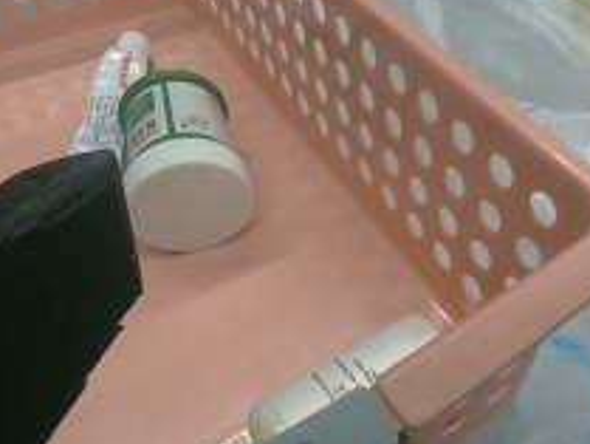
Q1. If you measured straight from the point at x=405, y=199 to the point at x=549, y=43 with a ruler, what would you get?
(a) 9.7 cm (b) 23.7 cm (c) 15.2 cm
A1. (c)

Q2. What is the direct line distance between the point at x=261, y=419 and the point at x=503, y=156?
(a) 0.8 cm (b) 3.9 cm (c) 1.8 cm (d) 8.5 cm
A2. (d)

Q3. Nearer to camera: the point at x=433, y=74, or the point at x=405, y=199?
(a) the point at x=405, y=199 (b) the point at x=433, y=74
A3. (b)

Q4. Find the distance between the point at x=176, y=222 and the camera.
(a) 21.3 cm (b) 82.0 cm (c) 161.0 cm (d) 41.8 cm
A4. (a)

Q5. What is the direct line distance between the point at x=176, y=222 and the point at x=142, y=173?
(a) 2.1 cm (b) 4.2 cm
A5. (a)

